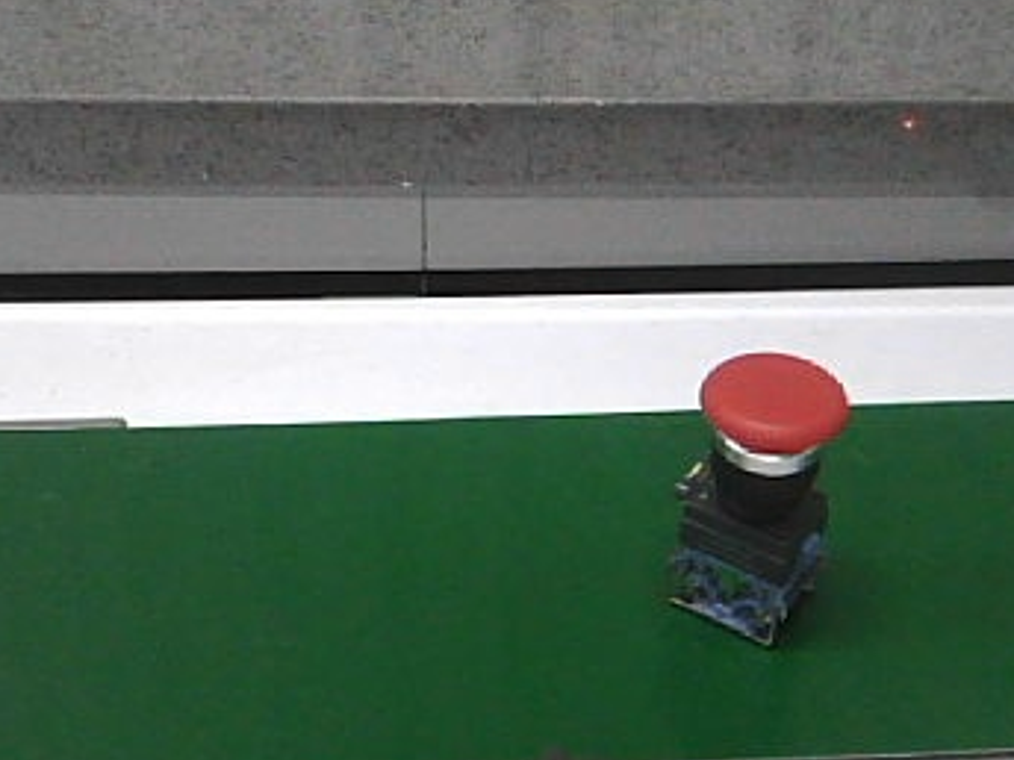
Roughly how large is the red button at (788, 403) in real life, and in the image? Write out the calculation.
Actual span ≈ 3.7 cm
Edges: (703, 403), (847, 403)
Apparent span = 847 - 703 = 144 px
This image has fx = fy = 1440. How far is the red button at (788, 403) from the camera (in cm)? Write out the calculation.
Distance = focal length × actual span / apparent span = 1440 × 3.7 / 144 = 37.0 cm
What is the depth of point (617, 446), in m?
0.471
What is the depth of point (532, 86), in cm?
60.3
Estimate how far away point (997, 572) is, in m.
0.430
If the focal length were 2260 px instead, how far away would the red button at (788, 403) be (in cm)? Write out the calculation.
Distance = focal length × actual span / apparent span = 2260 × 3.7 / 144 = 58.1 cm
